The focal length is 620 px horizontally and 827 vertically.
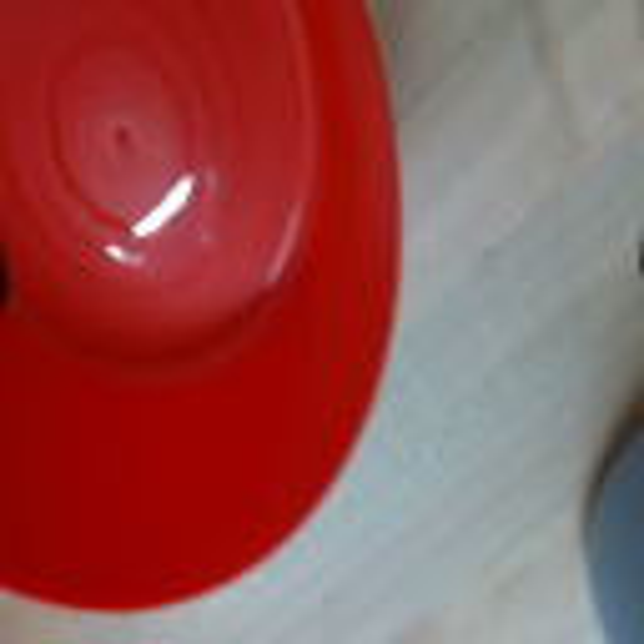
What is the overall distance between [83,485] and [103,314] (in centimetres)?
3.1

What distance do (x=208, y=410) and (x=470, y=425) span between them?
72 mm

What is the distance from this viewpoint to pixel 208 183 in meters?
0.145

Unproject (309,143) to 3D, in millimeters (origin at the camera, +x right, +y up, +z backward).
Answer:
(-3, 29, -138)

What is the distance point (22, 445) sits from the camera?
0.139 metres

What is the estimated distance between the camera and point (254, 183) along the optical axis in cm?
14.4

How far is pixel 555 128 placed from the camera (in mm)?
143

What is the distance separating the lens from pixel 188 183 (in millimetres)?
144

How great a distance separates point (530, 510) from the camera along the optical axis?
0.182 meters

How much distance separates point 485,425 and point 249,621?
3.37 inches

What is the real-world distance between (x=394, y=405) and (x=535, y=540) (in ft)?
0.192

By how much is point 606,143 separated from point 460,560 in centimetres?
9.8

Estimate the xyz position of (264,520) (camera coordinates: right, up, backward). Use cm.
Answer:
(-1.2, -3.1, -12.7)

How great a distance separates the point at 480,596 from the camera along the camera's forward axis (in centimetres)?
19.4

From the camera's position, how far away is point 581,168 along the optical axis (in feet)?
0.480

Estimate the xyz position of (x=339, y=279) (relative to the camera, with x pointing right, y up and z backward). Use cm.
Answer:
(0.4, 0.7, -13.1)

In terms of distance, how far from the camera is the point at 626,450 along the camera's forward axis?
17.7cm

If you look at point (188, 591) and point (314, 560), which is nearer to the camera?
point (188, 591)

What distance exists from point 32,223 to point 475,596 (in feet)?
0.488
